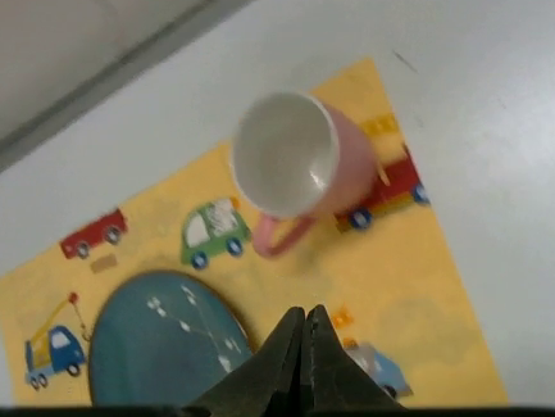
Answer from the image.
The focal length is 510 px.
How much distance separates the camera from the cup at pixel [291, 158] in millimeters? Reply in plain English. Somewhere near 362 mm.
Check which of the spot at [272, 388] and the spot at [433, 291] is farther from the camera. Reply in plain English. The spot at [433, 291], it's more distant.
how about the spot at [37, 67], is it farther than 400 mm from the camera yes
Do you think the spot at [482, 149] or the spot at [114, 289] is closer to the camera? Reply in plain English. The spot at [482, 149], by the look of it.
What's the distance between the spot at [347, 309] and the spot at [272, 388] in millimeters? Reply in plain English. They're about 328 mm apart.
